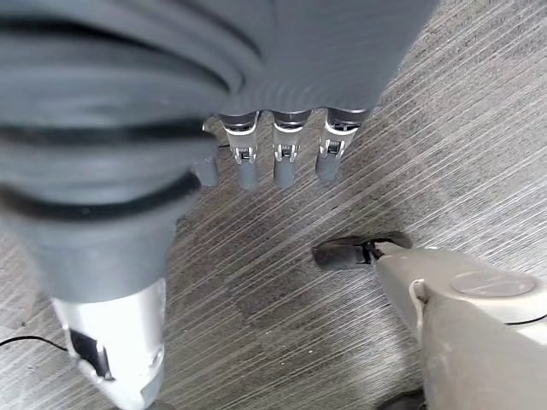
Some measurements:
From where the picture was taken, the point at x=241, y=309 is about 61 cm away.
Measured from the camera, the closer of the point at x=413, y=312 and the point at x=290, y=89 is the point at x=290, y=89.
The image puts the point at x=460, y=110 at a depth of 47 cm.
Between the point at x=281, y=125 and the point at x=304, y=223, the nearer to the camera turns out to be the point at x=281, y=125.
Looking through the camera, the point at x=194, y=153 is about 6 cm away.
